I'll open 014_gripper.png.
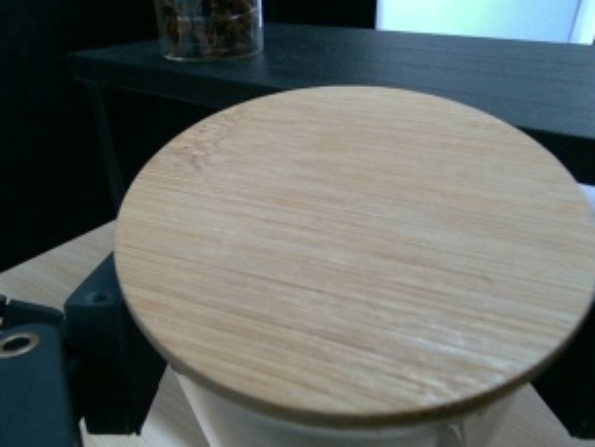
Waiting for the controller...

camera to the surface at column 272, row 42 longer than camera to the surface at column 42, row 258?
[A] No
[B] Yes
A

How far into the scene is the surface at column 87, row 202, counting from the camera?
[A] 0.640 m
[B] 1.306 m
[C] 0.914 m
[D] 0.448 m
B

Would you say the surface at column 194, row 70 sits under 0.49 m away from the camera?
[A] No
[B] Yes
B

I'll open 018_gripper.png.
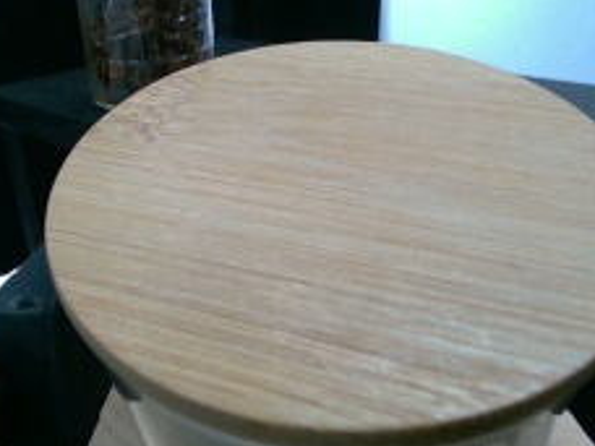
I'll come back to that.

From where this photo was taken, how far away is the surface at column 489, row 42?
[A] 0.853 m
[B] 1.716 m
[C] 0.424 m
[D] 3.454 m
B

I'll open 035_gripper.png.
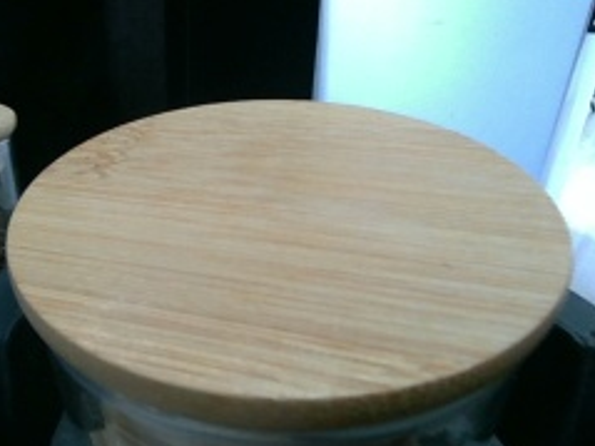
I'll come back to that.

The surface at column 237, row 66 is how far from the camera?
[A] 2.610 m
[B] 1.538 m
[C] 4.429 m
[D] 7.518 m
B

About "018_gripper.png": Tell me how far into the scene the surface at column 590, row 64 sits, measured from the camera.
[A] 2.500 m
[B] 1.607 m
B

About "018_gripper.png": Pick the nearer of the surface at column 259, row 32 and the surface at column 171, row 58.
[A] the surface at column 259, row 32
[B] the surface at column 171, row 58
B

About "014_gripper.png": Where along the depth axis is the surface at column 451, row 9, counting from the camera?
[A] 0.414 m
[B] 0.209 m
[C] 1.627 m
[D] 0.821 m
C

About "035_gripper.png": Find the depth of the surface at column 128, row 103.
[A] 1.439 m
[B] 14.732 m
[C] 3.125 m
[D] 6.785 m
A

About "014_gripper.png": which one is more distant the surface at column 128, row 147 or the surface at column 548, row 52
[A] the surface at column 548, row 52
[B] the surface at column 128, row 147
B

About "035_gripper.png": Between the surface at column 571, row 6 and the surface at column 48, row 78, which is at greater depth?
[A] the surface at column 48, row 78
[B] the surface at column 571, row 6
B

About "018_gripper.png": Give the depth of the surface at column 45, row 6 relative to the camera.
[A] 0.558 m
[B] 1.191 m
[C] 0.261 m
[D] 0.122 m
B

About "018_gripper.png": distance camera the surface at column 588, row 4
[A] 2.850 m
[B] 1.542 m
B

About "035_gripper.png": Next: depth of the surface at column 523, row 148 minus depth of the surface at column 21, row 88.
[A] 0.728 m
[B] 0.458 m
B

